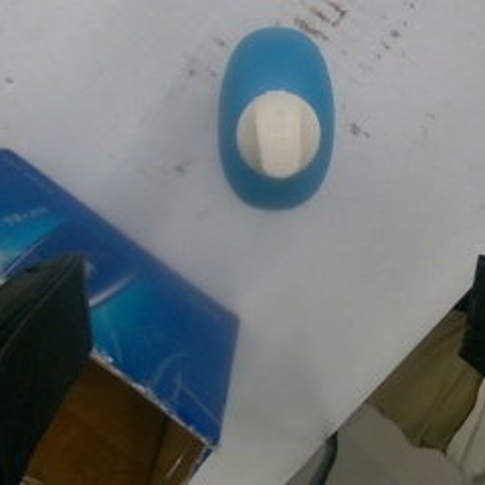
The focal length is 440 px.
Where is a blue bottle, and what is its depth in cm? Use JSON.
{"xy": [275, 110], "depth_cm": 16.6}
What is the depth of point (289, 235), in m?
0.37
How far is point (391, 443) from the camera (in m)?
1.15
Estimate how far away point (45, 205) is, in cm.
32.3
